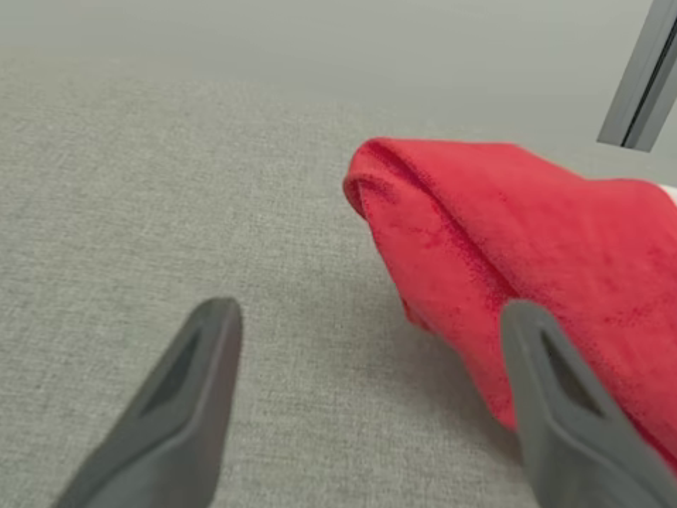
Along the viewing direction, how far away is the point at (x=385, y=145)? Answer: The depth is 20.0 cm.
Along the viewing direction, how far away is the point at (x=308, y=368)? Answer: The depth is 22.3 cm.
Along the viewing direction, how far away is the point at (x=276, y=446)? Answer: The depth is 19.8 cm.
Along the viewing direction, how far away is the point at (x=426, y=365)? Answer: The depth is 23.0 cm.
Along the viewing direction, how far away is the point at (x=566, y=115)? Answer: The depth is 74.6 cm.
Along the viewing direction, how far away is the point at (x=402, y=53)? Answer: The depth is 72.0 cm.
